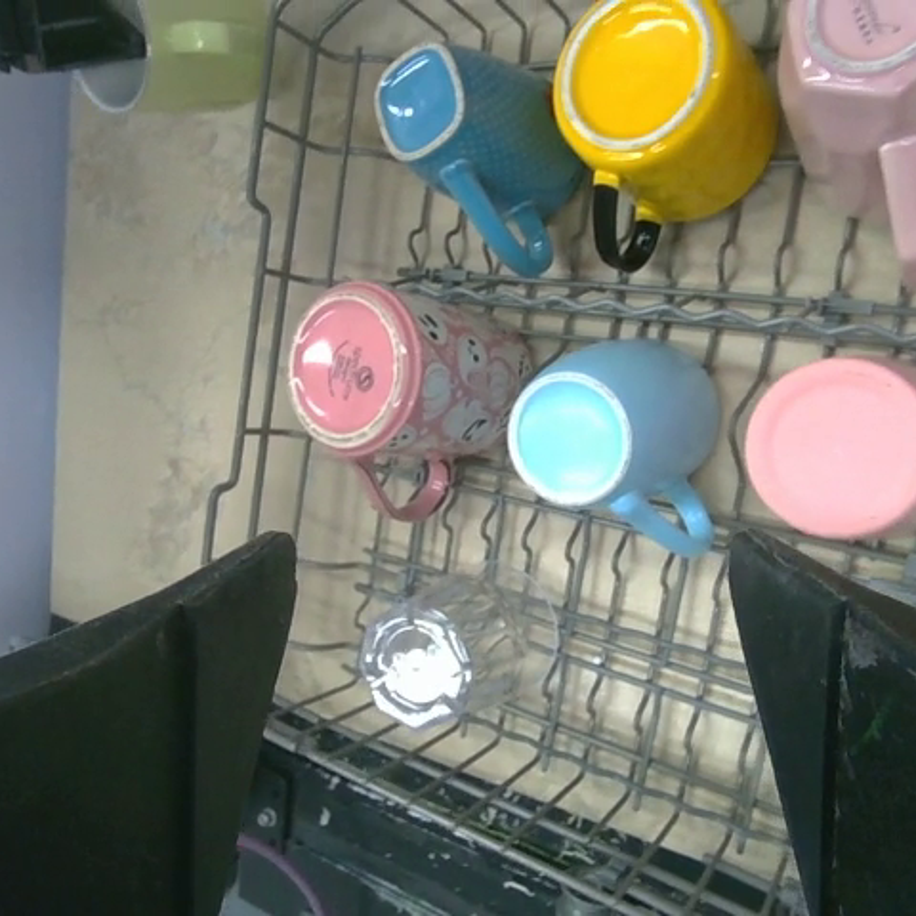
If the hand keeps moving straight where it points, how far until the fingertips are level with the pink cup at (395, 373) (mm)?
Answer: 172
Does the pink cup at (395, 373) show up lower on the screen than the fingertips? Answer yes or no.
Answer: no
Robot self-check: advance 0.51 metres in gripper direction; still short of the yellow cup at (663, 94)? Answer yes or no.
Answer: no
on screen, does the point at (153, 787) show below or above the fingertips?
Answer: below
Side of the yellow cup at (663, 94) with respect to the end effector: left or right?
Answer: right
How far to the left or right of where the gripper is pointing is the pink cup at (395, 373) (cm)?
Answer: left 5.5
